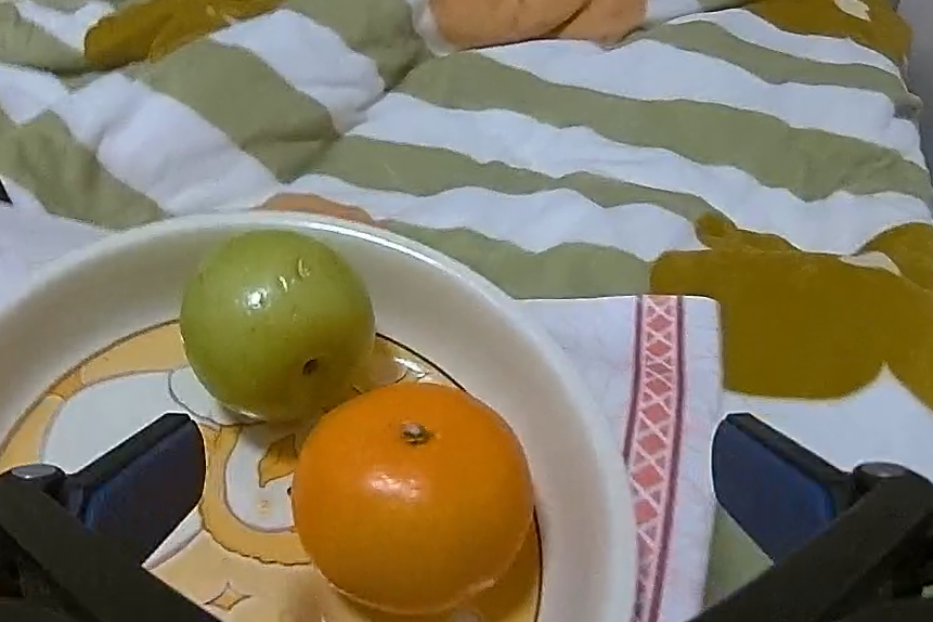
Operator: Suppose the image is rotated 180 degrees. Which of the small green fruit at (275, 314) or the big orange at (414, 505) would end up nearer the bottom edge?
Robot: the small green fruit
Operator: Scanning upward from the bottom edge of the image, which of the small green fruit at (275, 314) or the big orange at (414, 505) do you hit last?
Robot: the small green fruit
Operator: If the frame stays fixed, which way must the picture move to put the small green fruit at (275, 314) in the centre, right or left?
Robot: right
